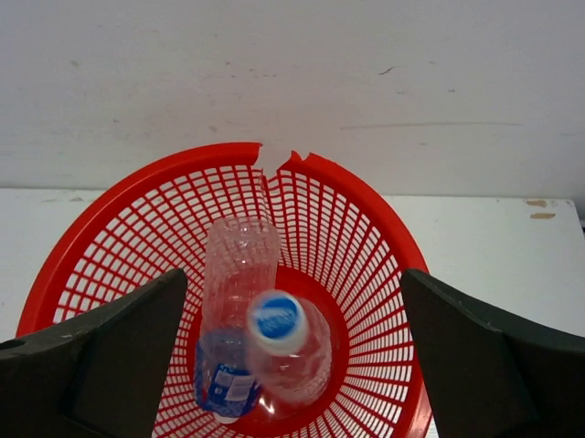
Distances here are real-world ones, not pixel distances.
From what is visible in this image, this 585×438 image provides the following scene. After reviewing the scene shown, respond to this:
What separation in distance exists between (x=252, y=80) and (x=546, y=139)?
301 mm

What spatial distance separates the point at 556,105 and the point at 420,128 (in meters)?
0.118

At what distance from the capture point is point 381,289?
0.862 feet

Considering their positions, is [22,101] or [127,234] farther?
[22,101]

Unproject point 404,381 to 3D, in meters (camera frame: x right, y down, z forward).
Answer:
(0.065, 0.097, 0.215)

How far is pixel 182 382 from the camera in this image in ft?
1.161

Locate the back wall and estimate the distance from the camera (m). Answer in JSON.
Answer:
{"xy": [293, 81], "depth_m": 0.310}

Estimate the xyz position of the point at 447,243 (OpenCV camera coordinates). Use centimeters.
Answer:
(18.8, 2.7, 44.8)

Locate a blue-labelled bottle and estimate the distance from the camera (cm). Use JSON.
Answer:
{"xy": [229, 319], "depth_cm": 33.0}

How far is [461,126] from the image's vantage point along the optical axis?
0.353 m

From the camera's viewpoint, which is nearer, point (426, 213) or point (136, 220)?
point (136, 220)

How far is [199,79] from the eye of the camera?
1.024 ft

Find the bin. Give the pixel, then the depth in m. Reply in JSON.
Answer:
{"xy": [384, 246], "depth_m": 0.241}

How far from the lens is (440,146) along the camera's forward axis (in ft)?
1.253

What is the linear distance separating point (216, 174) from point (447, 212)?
0.321 metres

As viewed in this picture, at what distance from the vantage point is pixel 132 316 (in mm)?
102

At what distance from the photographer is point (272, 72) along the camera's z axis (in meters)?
0.303

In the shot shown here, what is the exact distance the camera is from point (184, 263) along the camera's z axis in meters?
0.345

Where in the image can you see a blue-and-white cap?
[285,352]

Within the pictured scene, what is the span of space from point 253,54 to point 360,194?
0.147 metres

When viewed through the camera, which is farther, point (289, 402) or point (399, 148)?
point (399, 148)
